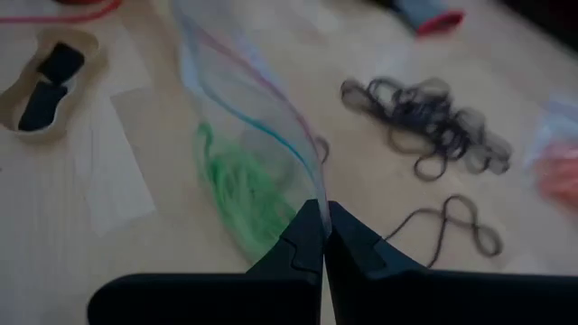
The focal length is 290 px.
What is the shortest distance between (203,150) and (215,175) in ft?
0.10

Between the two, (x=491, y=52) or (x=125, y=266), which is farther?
(x=491, y=52)

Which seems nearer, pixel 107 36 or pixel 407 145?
pixel 407 145

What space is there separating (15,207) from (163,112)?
0.440 feet

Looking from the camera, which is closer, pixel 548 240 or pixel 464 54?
pixel 548 240

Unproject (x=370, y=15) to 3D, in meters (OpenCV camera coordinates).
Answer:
(0.114, -0.214, 0.420)

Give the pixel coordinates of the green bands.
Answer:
[239, 184]

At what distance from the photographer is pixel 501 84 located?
14.78 inches

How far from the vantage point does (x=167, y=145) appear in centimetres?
26.4

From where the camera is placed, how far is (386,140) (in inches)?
11.80

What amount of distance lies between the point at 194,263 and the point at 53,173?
14.0 cm

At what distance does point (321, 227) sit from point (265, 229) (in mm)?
156

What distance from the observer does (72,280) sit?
19.8 centimetres

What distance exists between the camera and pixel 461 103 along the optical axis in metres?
0.34

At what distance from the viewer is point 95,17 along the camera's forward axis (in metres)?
0.34

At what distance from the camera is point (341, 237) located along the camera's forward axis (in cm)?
7.4

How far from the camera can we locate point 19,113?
0.829 ft

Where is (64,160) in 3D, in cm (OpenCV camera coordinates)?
(-19.0, -0.3, 24.4)
